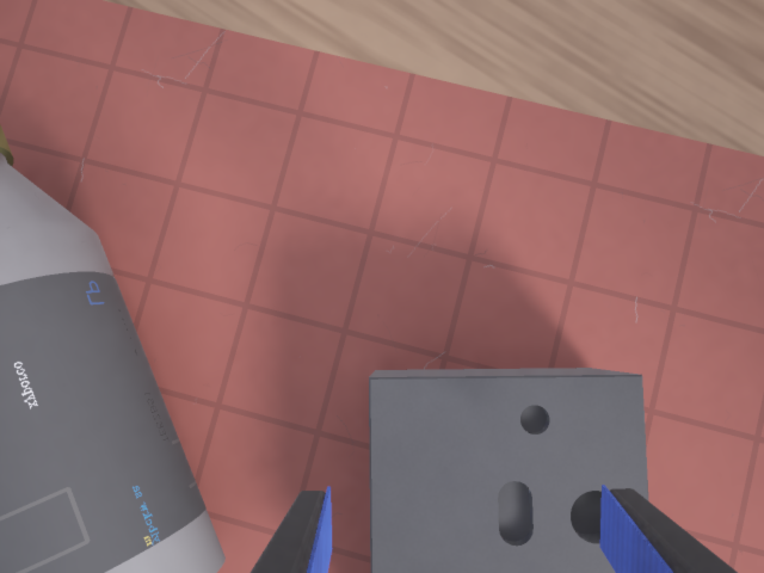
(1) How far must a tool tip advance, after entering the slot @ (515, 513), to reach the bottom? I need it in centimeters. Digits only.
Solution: 0.3
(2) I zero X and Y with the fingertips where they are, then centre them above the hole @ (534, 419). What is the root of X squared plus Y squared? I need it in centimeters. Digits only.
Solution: 2.6
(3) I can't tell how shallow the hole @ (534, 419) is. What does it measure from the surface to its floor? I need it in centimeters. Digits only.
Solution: 0.3
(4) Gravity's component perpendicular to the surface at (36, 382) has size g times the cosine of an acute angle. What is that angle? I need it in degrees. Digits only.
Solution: 30
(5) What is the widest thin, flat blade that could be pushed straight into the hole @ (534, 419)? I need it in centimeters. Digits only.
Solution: 0.7
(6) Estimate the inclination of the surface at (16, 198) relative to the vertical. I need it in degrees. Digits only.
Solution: 29
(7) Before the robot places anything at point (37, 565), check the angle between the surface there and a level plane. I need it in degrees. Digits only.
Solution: 5
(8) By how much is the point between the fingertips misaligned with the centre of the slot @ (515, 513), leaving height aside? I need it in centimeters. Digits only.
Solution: 1.7
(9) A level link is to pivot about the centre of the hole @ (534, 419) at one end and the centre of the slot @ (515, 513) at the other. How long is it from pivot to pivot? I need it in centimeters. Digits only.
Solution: 2.3
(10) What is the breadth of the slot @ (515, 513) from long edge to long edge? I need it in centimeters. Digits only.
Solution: 0.8
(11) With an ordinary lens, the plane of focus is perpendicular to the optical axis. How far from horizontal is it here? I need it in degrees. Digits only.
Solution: 6
